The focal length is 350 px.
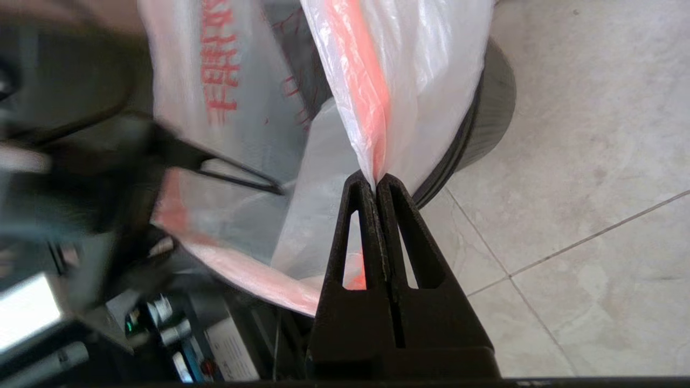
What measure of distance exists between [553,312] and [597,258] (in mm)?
96

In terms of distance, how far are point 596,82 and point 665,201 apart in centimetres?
15.3

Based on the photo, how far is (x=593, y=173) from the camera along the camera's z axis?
415 mm

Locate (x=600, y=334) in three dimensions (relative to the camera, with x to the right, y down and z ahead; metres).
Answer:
(0.325, 0.179, 0.441)

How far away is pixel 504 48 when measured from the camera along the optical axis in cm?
45.3

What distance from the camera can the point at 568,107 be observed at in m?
0.419

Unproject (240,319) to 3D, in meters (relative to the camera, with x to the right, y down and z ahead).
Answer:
(-0.161, 0.188, 0.525)

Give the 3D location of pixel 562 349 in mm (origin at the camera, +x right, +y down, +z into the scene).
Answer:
(298, 213, 475)

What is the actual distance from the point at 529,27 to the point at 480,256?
0.316 meters

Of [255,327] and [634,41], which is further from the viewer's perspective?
[255,327]

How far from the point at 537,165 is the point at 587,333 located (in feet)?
0.752

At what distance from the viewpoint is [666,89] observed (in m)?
0.364

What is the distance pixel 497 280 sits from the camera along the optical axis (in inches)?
20.19

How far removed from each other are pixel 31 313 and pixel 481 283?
578mm

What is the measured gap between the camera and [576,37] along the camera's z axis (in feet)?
1.318

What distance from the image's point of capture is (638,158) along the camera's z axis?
1.270 feet

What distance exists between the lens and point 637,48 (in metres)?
0.371

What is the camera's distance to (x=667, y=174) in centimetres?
37.5

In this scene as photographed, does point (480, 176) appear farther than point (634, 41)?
Yes

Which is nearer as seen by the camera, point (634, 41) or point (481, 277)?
point (634, 41)

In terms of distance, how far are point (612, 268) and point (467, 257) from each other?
0.591 feet
